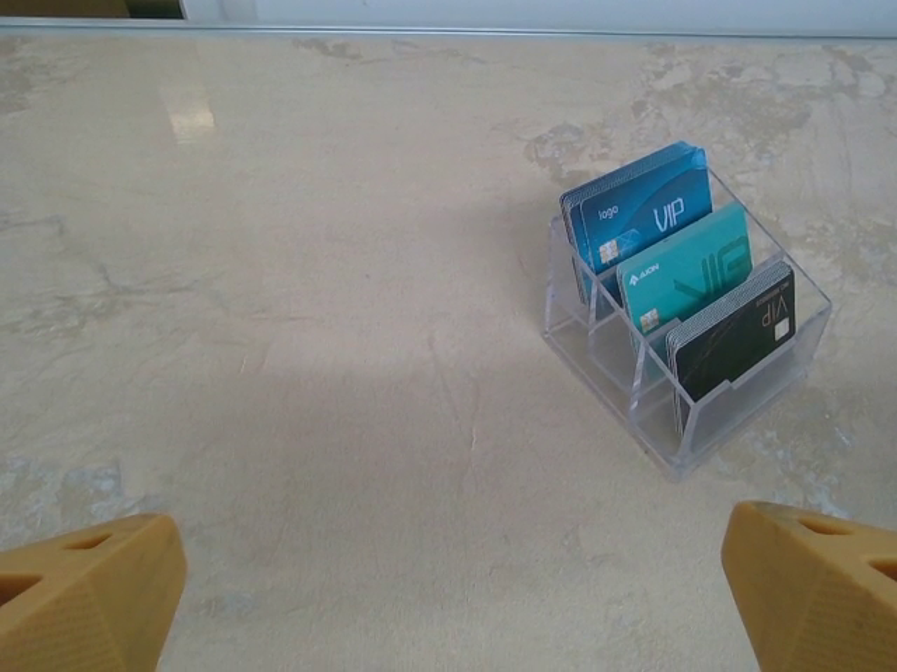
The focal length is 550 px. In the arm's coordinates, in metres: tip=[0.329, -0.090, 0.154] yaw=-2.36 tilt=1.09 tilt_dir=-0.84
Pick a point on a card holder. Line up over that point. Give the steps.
Card holder: at (621, 364)
Going straight down, the gripper lands at: (410, 637)
Gap right in the image ≈ 0.090 m
Gap up in the image ≈ 0.108 m
Image right, in the arm's axes = (cos(yaw), sin(yaw)) = (cos(-2.36), sin(-2.36)) = (-0.710, -0.704)
Image up, in the arm's axes = (-sin(yaw), cos(yaw)) = (0.704, -0.710)
Move = gap right × image right + gap up × image up = 0.090 × (-0.710, -0.704) + 0.108 × (0.704, -0.710) = (0.012, -0.140) m
New position = tip + move = (0.329, -0.090) + (0.012, -0.140) = (0.341, -0.230) m
Length of the move = √(0.012² + (-0.140)²) = 0.141 m
Lined up to begin with (within 0.02 m)? 0.141 ≥ 0.02, so no
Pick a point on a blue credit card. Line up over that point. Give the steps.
Blue credit card: at (652, 196)
Going straight down, the gripper lands at: (410, 637)
Gap right in the image ≈ 0.103 m
Gap up in the image ≈ 0.178 m
Image right, in the arm's axes = (cos(yaw), sin(yaw)) = (cos(-2.36), sin(-2.36)) = (-0.710, -0.704)
Image up, in the arm's axes = (-sin(yaw), cos(yaw)) = (0.704, -0.710)
Move = gap right × image right + gap up × image up = 0.103 × (-0.710, -0.704) + 0.178 × (0.704, -0.710) = (0.052, -0.199) m
New position = tip + move = (0.329, -0.090) + (0.052, -0.199) = (0.381, -0.289) m
Length of the move = √(0.052² + (-0.199)²) = 0.206 m
Lined up to begin with (within 0.02 m)? 0.206 ≥ 0.02, so no
